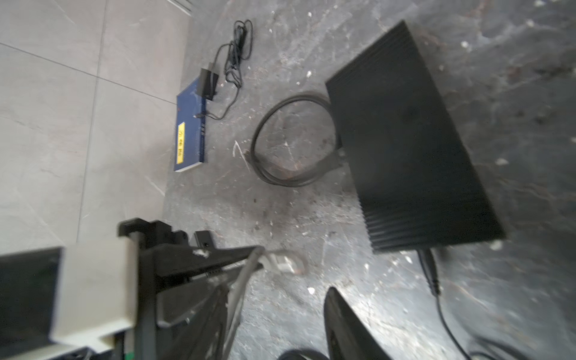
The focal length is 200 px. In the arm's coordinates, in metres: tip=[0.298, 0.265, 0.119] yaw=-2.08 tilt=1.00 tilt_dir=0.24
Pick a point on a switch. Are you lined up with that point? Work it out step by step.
Switch: at (405, 140)
Spot straight below the gripper: (367, 263)
Gap right in the image ~ 0.043 m
Gap up in the image ~ 0.080 m
Image right, in the arm's axes = (cos(yaw), sin(yaw)) = (cos(-2.08), sin(-2.08)) = (-0.487, -0.873)
Image up, in the arm's axes = (-sin(yaw), cos(yaw)) = (0.873, -0.487)
Move = gap right * image right + gap up * image up = 0.043 * (-0.487, -0.873) + 0.080 * (0.873, -0.487) = (0.049, -0.076) m
New position = tip + move = (0.298, 0.265) + (0.049, -0.076) = (0.347, 0.189) m
Distance to move = sqrt(0.049**2 + (-0.076)**2) = 0.090 m
Lined up (within 0.02 m)? 0.090 >= 0.02, so no
